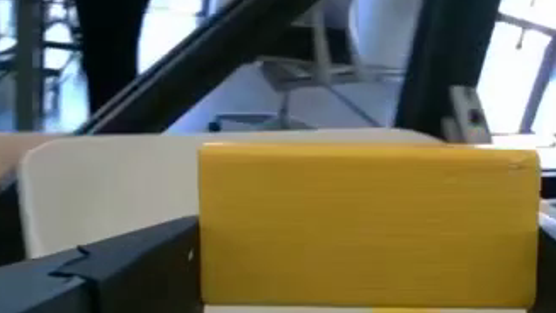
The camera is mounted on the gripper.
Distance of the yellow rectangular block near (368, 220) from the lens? 94 mm.
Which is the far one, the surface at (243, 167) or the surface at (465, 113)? The surface at (465, 113).
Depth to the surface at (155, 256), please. 83 mm.
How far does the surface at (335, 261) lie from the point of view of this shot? 95 mm.
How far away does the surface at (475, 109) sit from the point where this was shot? 284 mm.
